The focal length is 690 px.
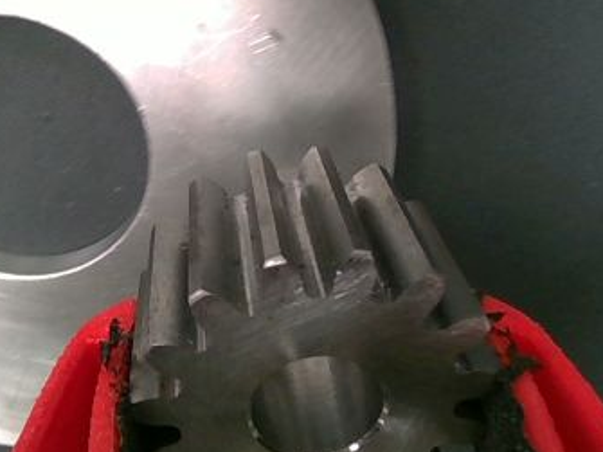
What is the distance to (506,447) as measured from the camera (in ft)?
0.266

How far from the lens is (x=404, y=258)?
79 mm

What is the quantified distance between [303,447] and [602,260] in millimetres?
92

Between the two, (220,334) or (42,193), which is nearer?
(220,334)

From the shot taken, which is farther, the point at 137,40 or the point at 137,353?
the point at 137,40

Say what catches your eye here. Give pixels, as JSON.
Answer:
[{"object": "smaller gear", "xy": [314, 362]}]

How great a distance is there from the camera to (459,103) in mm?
132

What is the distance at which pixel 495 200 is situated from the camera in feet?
0.469

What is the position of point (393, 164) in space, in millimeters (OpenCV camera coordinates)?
(17, -12, 132)

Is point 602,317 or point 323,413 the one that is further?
point 602,317

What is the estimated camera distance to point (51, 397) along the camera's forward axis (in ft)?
0.249

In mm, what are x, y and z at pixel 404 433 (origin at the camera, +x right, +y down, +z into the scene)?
(12, 24, 86)

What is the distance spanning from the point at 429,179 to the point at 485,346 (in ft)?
0.199

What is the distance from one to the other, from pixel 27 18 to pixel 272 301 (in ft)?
0.256

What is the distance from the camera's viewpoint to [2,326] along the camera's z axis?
5.58 inches

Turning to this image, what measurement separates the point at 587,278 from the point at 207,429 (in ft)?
0.332

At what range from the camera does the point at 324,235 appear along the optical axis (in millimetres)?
79

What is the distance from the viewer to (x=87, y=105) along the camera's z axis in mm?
127
